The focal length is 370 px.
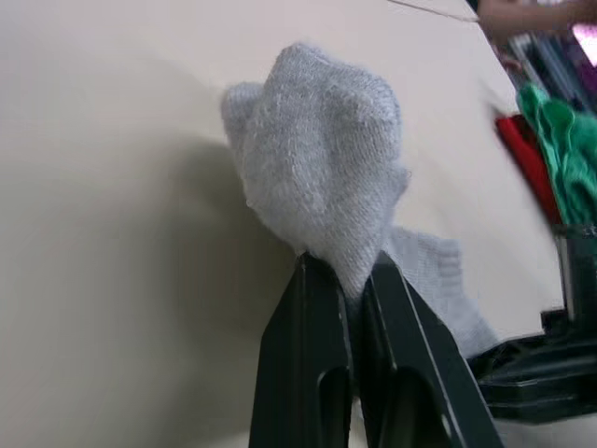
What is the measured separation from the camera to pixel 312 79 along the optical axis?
0.275ft

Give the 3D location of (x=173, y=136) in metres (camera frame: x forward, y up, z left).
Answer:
(0.118, 0.028, 0.040)

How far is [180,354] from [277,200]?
1.75 inches

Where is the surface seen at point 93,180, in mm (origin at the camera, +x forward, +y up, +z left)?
(98, 11, 54)

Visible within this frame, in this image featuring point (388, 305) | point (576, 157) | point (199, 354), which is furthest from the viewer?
point (576, 157)

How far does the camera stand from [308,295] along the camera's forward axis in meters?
0.065

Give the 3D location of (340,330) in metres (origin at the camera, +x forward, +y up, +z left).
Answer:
(0.061, -0.018, -0.007)

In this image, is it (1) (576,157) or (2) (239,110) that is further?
(1) (576,157)

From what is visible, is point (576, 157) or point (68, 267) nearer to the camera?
point (68, 267)

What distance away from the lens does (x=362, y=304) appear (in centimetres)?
6.8

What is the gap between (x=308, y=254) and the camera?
0.076 metres

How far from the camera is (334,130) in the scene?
3.05 inches

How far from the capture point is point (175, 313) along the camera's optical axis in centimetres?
9.3

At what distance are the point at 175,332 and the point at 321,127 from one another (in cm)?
6.0

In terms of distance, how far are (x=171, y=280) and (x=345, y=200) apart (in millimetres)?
53

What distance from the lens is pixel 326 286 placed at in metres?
0.066

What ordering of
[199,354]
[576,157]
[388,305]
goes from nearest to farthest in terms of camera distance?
[388,305] < [199,354] < [576,157]

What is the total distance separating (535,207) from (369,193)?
0.355 metres

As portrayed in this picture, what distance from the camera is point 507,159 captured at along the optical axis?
1.187ft

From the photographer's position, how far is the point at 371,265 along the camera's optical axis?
2.75 inches

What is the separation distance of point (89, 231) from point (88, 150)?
0.080 ft

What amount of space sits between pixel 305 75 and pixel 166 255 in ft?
0.192

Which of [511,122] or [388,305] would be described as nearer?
[388,305]
